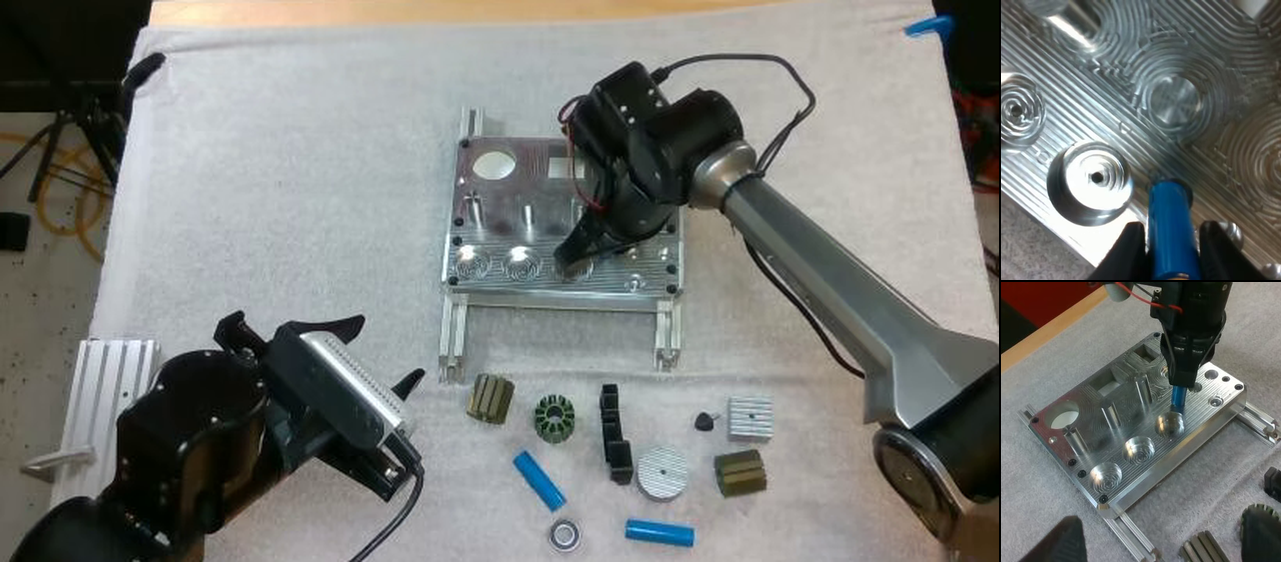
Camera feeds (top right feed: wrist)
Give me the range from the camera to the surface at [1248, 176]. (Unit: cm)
15.9 cm.
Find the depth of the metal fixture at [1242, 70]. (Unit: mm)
153 mm.
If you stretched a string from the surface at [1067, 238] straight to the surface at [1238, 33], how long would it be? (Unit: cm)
12.1 cm.
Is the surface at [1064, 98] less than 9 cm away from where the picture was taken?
No.
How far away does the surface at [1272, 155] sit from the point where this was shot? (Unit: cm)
15.7 cm.
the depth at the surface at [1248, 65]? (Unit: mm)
153 mm.
